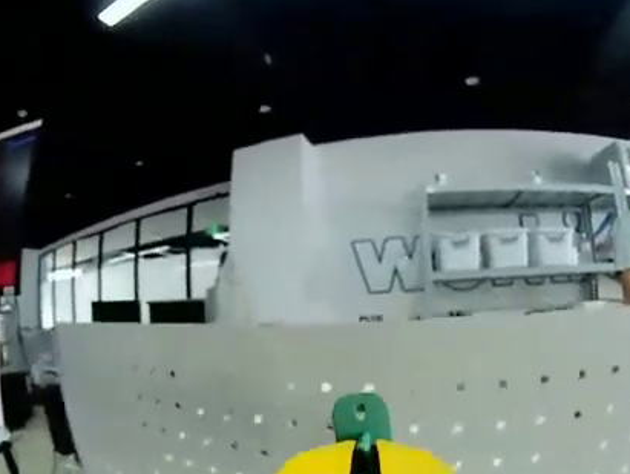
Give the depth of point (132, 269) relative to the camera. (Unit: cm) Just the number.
424.7

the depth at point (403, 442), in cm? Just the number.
15.5

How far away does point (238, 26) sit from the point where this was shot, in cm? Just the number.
174.7

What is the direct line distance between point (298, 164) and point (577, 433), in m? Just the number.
2.797

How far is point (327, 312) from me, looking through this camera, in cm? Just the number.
270.9

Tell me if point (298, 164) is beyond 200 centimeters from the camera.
yes

